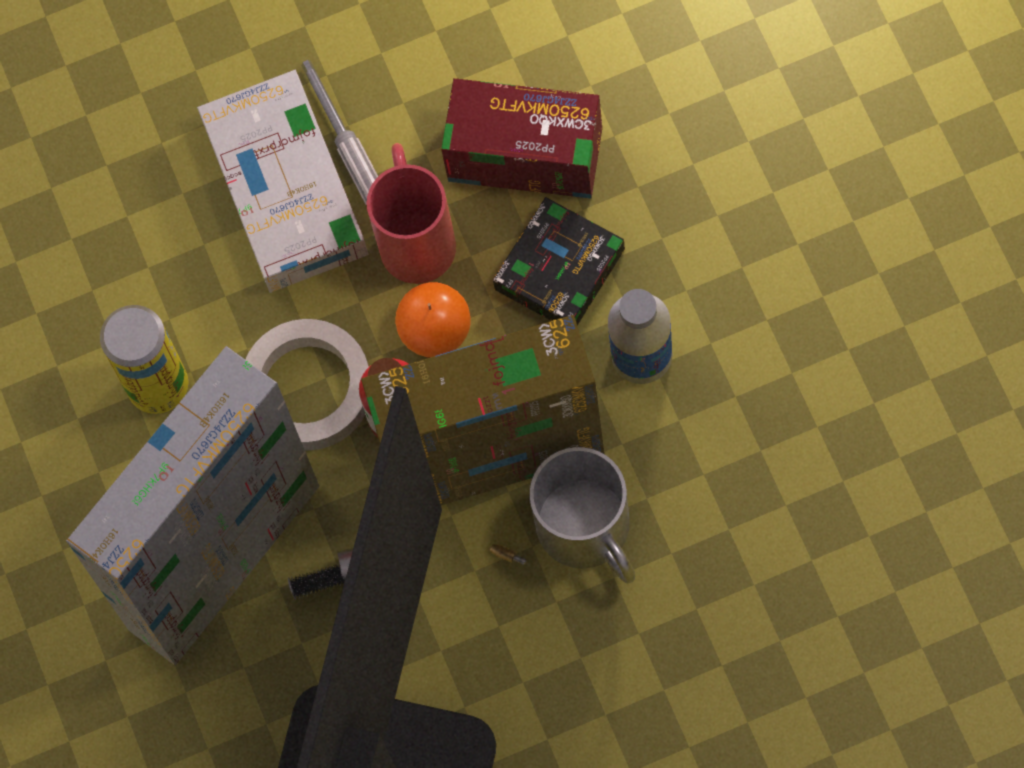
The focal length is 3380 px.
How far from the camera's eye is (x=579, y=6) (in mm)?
2946

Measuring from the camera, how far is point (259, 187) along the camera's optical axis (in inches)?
113.07

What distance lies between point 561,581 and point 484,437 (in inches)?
6.84

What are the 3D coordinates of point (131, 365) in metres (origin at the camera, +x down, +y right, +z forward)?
(-0.015, -0.308, 2.729)

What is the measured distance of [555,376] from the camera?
2.633m

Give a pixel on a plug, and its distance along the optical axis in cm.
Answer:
(507, 554), 278.5 cm

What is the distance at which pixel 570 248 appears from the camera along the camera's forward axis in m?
2.848

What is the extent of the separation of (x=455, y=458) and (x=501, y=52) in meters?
0.420

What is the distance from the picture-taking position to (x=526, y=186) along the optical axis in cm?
288.4

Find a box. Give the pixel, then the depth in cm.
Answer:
(522, 138), 283.1 cm

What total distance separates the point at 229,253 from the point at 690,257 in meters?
0.395

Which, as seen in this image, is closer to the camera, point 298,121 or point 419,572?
point 419,572

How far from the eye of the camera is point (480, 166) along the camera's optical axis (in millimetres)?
2856

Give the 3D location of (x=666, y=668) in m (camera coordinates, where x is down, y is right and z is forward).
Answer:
(0.232, 0.126, 2.757)

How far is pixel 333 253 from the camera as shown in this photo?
9.360 ft

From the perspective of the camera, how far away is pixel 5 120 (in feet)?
9.668

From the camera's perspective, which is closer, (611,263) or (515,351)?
(515,351)

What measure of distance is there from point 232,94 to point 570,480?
448 mm
